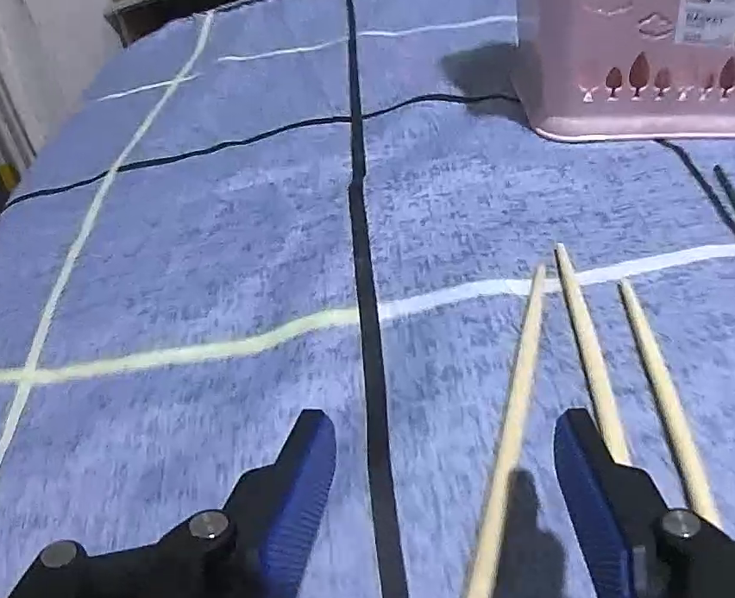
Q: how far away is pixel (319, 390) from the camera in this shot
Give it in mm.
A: 173 mm
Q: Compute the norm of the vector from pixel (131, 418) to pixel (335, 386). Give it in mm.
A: 79 mm
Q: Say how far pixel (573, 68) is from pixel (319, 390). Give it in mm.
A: 194 mm
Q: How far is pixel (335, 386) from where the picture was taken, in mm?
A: 173 mm
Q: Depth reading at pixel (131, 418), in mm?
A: 178 mm
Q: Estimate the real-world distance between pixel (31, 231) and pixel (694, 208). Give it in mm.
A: 371 mm
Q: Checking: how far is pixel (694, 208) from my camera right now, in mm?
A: 199 mm
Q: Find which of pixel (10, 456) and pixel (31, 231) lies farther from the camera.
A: pixel (31, 231)
